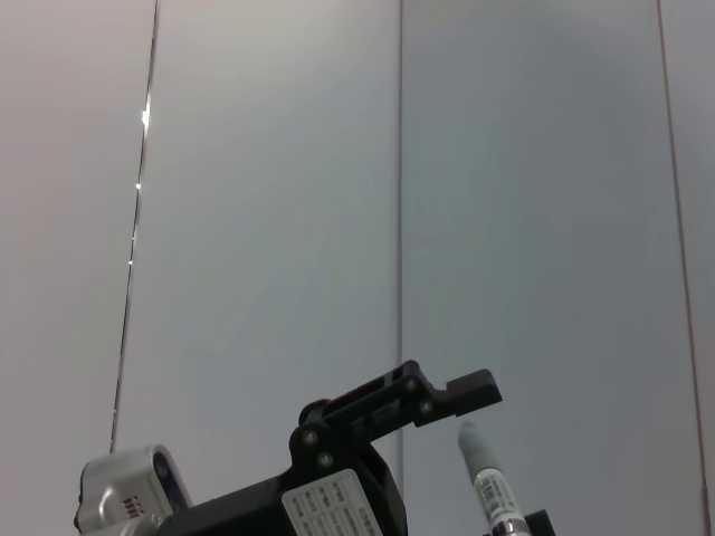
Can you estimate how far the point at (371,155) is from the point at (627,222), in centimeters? 40.2 centimeters
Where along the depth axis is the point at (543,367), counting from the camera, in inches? 27.6 inches
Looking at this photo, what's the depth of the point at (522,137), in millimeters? 774 millimeters
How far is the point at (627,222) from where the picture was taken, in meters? 0.643 meters
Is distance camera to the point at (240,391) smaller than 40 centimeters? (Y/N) N
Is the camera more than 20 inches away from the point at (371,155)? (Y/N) Y
